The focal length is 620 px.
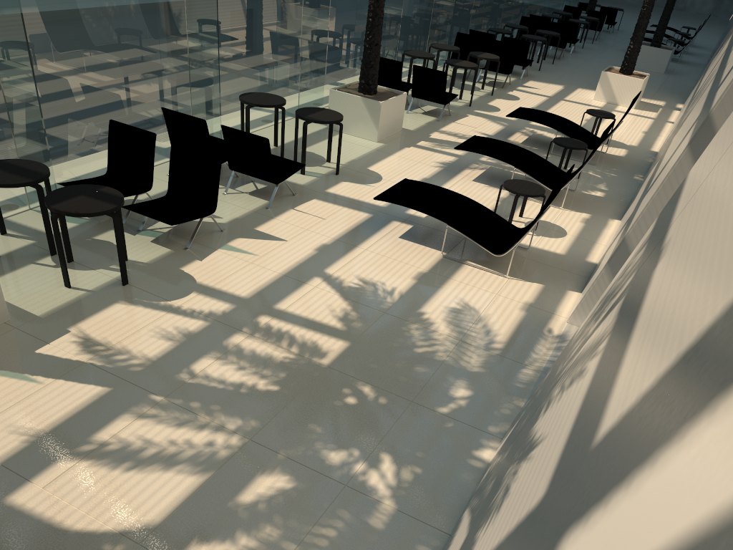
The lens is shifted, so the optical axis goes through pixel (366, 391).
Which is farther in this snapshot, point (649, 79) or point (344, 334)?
point (649, 79)

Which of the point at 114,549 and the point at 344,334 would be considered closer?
the point at 114,549

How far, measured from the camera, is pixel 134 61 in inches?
303

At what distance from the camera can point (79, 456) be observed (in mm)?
4320

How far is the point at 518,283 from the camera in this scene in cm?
713

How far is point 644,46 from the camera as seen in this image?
19252mm

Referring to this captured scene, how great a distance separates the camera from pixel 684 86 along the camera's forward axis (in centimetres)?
1814

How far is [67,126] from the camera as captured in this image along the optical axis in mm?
7213

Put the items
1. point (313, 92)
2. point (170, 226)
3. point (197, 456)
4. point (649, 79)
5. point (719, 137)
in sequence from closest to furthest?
1. point (719, 137)
2. point (197, 456)
3. point (170, 226)
4. point (313, 92)
5. point (649, 79)

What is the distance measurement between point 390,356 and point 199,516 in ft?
7.86

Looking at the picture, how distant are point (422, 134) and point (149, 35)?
513 centimetres

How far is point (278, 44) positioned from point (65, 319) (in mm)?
6780

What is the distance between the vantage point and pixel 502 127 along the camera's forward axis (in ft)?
40.5

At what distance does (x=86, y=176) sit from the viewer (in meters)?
7.70

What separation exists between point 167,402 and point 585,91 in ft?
50.3

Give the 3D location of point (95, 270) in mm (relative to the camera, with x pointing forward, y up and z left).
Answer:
(6294, 1218, 2733)

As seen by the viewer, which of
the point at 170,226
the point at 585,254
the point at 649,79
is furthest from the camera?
the point at 649,79

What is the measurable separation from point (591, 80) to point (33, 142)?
15.6 meters

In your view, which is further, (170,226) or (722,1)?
(722,1)

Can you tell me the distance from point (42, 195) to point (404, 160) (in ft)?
18.9

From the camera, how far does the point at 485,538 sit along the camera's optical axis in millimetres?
2450

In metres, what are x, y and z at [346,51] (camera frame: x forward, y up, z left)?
(11.93, 6.48, 0.39)

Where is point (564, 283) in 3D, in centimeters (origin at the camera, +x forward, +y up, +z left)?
(725, 125, -230)
